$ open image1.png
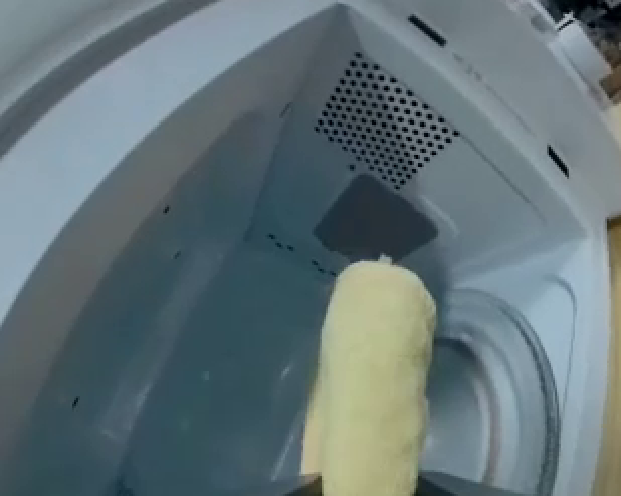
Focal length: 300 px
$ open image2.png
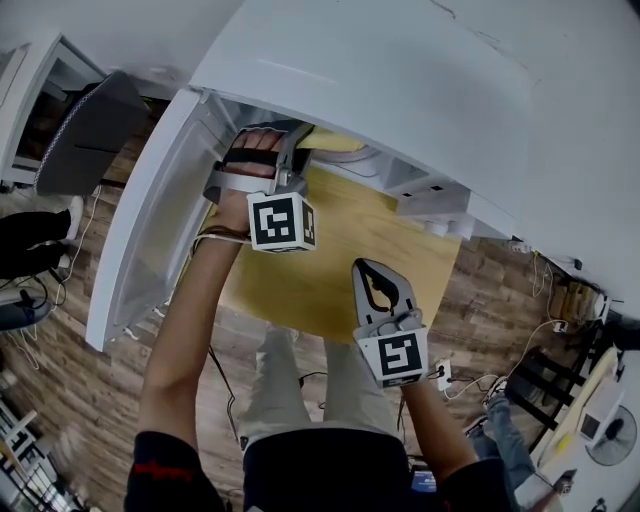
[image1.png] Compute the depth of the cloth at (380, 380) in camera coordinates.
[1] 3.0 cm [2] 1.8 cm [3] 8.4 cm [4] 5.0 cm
3

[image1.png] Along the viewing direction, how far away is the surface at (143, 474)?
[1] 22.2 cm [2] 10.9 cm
1

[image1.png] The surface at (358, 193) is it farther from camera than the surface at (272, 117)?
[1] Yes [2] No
1

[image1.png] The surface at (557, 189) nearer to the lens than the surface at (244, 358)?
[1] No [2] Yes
2

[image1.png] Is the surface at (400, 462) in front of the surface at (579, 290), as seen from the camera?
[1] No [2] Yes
2

